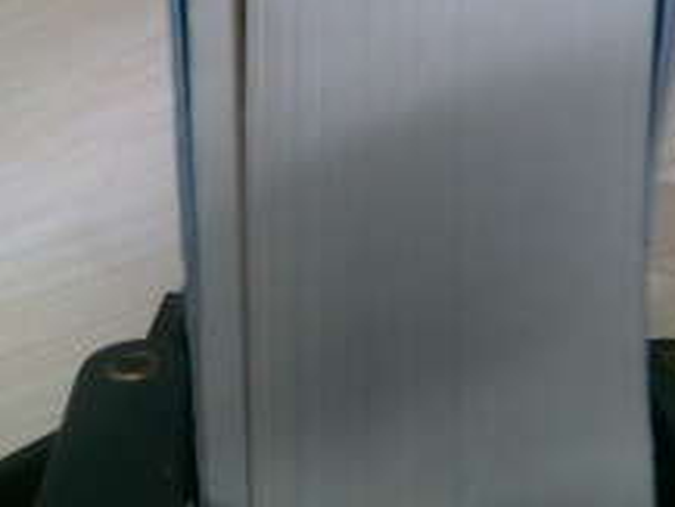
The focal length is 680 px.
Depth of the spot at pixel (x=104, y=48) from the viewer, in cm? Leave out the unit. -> 27.6
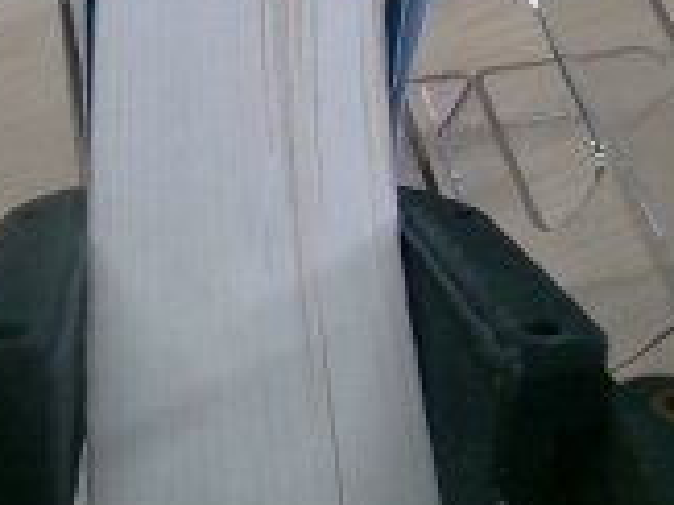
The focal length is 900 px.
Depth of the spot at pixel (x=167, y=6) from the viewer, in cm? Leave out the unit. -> 9.6
